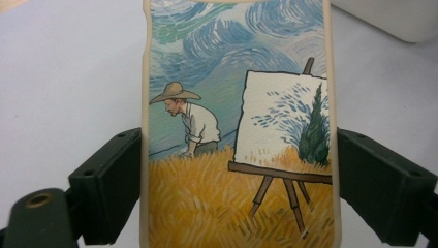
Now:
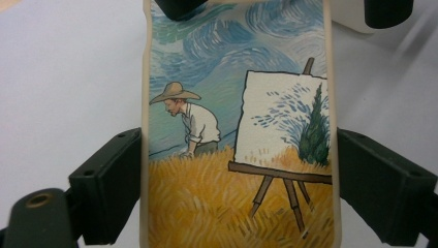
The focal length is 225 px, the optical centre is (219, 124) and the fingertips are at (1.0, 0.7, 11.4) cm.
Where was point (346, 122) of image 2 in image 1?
[385, 130]
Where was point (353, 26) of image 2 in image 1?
[398, 34]
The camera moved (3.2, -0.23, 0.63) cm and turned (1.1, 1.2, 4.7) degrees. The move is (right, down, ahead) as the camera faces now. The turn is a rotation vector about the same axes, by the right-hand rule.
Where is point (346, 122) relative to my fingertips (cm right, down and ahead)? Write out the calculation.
In image 1: (385, 130)
Lens distortion: small
Without the rotation = (385, 130) rotated by (-1.1, -1.2, -4.7) degrees = (378, 121)
Shift in x = 378 - 346 = 32 px
Pixels from centre = 378 - 219 = 159 px
Depth = (focal length * move right - pixels from centre * move ahead) / shift = (225 * 3.2 - 159 * 0.63) / 32 = (720 - 100.17) / 32 = 619.83 / 32 = 19.4 cm
Right of the camera ~ 11.1 cm
Down from the camera ~ -0.2 cm
Offset = (right, down, depth) - fingertips = (11.1, -0.2, 19.4) - (1.0, 0.7, 11.4) = (10.1, -0.9, 8.0) cm
Would the fingertips close on that exact spot? no
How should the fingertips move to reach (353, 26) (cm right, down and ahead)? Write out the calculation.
In image 1: (398, 34)
Lens distortion: small
Without the rotation = (398, 34) rotated by (-1.1, -1.2, -4.7) degrees = (382, 27)
Shift in x = 382 - 353 = 29 px
Pixels from centre = 382 - 219 = 163 px
Depth = (focal length * move right - pixels from centre * move ahead) / shift = (225 * 3.2 - 163 * 0.63) / 29 = (720 - 102.69) / 29 = 617.31 / 29 = 21.3 cm
Right of the camera ~ 12.9 cm
Down from the camera ~ -9.4 cm
Offset = (right, down, depth) - fingertips = (12.9, -9.4, 21.3) - (1.0, 0.7, 11.4) = (11.9, -10.1, 9.9) cm
Would the fingertips close on that exact spot? no
